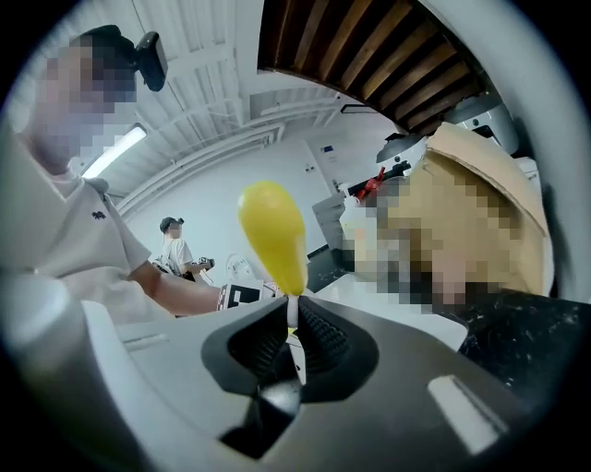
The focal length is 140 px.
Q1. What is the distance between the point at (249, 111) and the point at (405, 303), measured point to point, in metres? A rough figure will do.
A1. 2.3

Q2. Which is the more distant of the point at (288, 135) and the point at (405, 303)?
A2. point at (288, 135)

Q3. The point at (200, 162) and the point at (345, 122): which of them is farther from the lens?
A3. point at (345, 122)

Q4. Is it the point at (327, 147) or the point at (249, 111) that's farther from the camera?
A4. point at (327, 147)

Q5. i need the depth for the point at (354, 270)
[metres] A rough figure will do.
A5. 0.5

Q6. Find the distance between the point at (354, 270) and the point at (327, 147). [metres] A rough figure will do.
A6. 2.8

